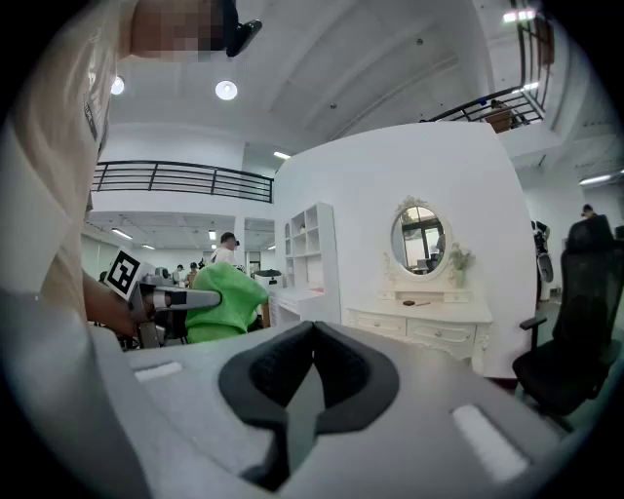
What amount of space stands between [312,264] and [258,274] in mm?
1115

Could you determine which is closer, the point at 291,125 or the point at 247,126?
the point at 247,126

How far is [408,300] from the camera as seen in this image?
104.0 cm

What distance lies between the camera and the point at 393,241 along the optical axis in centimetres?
129.8

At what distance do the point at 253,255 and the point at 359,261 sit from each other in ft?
14.467

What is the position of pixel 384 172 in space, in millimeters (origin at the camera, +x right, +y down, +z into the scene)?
(757, -806, 1341)

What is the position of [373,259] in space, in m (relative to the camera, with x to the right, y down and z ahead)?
(0.639, 0.113, 1.452)

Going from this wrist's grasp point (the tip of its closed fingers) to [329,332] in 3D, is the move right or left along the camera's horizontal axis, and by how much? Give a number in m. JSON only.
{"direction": "right", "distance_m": 0.018}

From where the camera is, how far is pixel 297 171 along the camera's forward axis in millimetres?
2819

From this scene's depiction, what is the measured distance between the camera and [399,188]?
48.16 inches

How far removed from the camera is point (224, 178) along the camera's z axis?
3234mm

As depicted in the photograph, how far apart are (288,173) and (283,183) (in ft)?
0.930

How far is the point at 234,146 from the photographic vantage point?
348.6 cm

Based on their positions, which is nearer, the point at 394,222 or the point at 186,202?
the point at 394,222

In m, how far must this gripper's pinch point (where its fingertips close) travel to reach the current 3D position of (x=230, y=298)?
0.180

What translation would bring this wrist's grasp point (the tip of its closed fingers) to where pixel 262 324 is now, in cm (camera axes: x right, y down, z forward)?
(-86.4, 127.1, 223.5)

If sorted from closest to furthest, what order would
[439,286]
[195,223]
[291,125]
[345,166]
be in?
1. [439,286]
2. [345,166]
3. [195,223]
4. [291,125]

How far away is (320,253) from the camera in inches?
72.96

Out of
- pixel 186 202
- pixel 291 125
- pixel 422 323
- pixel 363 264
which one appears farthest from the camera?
pixel 291 125

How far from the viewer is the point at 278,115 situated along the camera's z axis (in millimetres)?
3549

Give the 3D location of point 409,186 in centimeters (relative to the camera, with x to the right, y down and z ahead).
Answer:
(89.4, -57.1, 113.8)

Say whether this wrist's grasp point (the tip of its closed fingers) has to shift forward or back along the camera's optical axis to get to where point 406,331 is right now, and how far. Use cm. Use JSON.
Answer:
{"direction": "forward", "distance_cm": 67.7}

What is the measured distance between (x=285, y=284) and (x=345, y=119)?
17.597 ft

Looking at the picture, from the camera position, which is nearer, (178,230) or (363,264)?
(363,264)

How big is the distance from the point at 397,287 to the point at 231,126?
214.79 inches

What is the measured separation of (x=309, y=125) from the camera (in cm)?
405.1

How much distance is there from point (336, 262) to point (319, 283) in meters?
0.475
